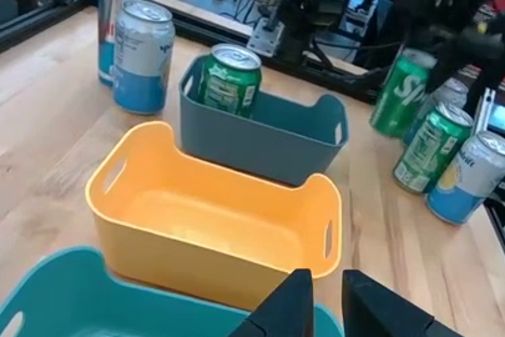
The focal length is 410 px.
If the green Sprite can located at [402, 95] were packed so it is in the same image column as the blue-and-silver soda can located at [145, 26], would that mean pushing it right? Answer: No.
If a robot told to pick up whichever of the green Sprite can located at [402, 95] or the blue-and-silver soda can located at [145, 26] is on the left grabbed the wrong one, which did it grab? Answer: The green Sprite can.
